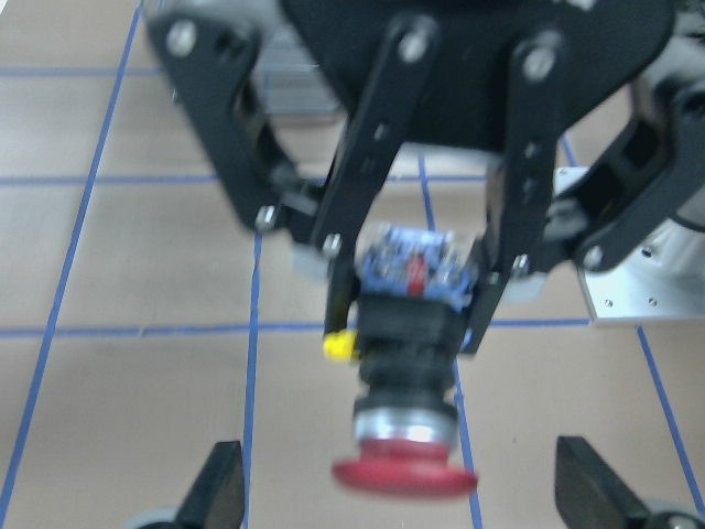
Query: Which lies at a shorter distance from the camera: pixel [473, 246] or pixel [506, 131]?
a) pixel [473, 246]
b) pixel [506, 131]
Result: b
Query: Is pixel [458, 31] nearer the camera than pixel [360, 256] is?
a) Yes
b) No
Result: a
Query: From the camera, how far is pixel [102, 294]?
a) 58.8 centimetres
b) 27.0 centimetres
c) 127.9 centimetres
Result: a
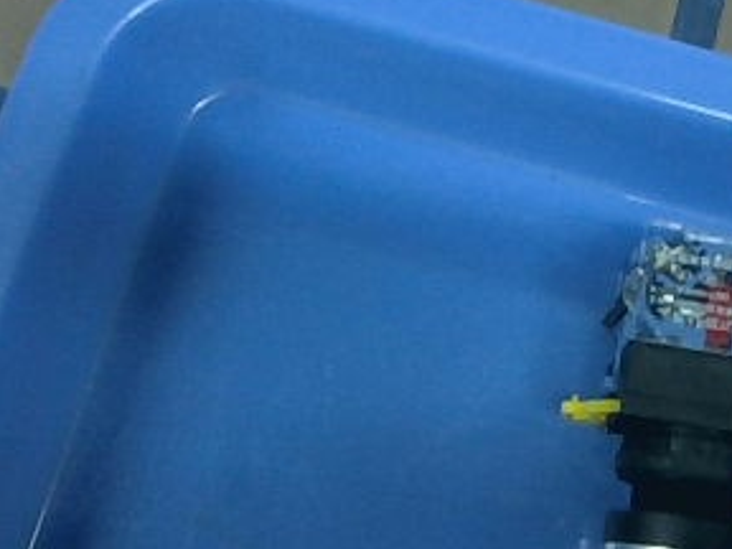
Query: From the camera, how far is pixel [649, 171]?
a) 49.0 centimetres
b) 102.9 centimetres
c) 23.3 centimetres
Result: c
